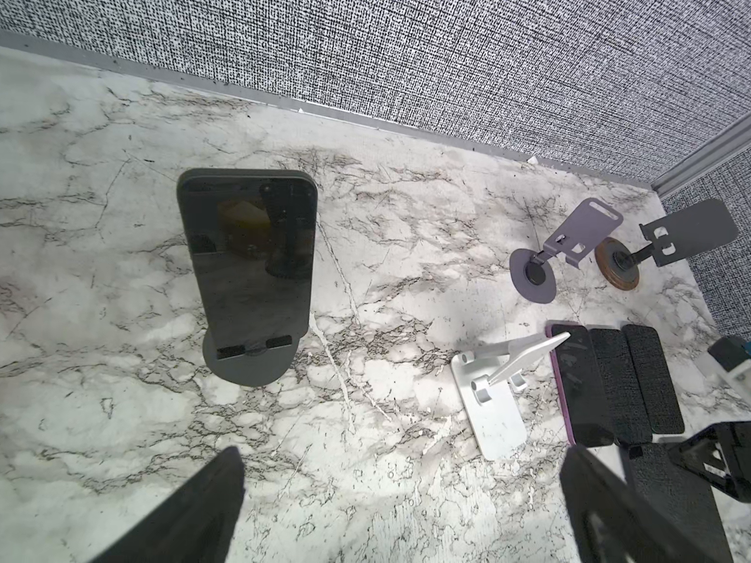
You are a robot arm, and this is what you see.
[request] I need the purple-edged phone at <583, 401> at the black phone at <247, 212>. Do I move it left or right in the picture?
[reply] left
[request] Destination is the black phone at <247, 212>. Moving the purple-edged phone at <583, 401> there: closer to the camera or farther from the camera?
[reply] closer
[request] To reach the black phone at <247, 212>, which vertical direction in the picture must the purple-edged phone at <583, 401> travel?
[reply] up
